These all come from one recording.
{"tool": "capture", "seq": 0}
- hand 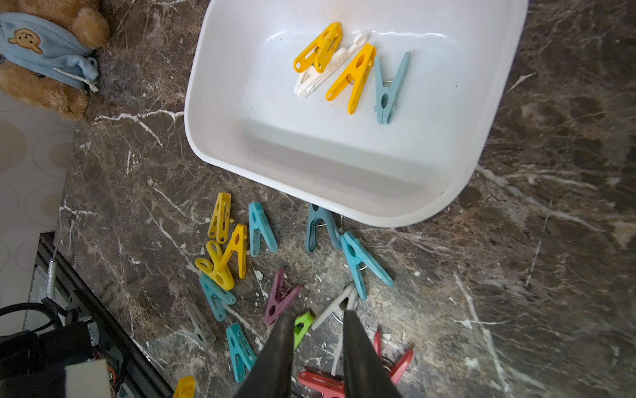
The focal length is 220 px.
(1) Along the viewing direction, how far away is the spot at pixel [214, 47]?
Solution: about 21.8 cm
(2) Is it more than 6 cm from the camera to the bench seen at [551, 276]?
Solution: yep
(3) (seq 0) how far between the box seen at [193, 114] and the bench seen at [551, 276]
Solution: about 31.3 cm
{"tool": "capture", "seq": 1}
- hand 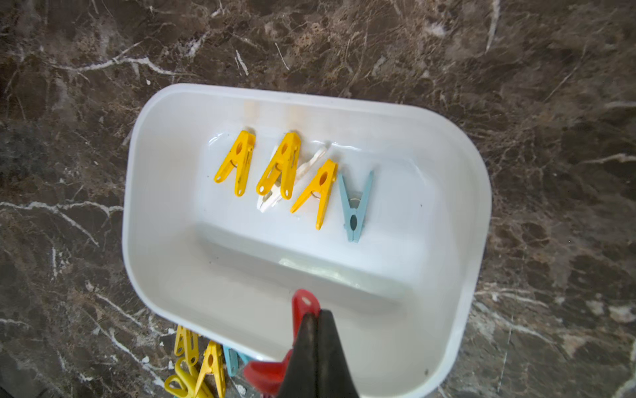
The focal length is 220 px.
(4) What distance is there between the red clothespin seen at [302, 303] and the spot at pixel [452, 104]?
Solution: about 17.2 cm
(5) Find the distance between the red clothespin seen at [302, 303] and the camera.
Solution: about 9.2 cm
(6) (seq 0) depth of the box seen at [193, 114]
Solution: about 21.6 cm
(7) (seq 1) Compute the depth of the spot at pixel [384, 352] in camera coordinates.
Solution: about 15.7 cm
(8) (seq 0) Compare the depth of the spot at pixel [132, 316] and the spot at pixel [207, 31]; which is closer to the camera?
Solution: the spot at pixel [207, 31]
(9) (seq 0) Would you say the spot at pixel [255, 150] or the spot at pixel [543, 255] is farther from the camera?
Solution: the spot at pixel [255, 150]
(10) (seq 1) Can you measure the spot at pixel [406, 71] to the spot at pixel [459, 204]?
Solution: about 10.9 cm
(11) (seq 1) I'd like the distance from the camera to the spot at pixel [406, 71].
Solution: about 17.7 cm
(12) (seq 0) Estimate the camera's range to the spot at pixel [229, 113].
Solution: about 25.1 cm
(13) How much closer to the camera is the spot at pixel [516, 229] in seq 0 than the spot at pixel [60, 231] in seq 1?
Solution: 14.0 cm
